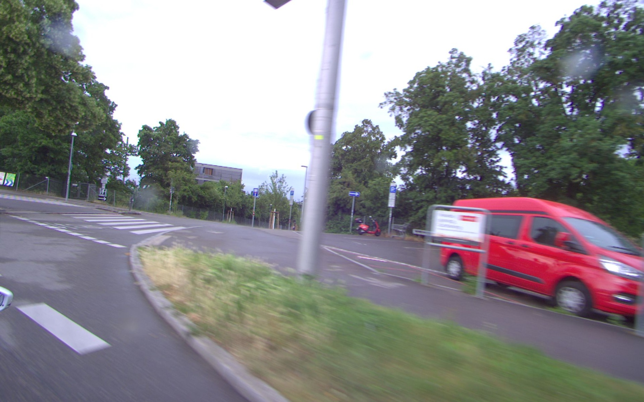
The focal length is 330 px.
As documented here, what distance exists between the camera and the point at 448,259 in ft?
31.8

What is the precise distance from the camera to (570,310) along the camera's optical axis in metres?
6.21

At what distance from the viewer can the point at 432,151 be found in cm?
1929

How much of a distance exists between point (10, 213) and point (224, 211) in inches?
1831

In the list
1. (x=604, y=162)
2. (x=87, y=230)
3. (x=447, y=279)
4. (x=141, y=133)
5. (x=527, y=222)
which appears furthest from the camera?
(x=141, y=133)

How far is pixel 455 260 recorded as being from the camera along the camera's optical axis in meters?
9.38

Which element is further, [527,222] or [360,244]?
[360,244]

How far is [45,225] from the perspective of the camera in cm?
1010

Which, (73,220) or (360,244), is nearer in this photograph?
(73,220)

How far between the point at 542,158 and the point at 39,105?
2358cm

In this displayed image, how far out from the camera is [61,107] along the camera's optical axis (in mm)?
13450

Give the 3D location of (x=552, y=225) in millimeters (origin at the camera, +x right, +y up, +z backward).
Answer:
(4794, -321, -6912)

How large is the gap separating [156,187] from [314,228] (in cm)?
4335

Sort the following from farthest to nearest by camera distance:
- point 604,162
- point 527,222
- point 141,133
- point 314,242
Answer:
point 141,133 → point 604,162 → point 527,222 → point 314,242

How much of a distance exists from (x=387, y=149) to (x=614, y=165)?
94.6 feet

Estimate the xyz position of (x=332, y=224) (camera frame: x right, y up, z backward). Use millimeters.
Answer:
(694, -1062, -25566)

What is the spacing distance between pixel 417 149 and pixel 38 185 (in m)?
32.1

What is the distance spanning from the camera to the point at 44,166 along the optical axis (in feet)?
96.0

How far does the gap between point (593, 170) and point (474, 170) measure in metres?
6.69

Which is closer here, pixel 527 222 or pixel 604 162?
pixel 527 222

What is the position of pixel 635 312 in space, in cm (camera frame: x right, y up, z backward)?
(516, -163, -548)

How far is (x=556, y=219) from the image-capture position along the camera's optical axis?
271 inches

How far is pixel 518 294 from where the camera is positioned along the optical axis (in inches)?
321
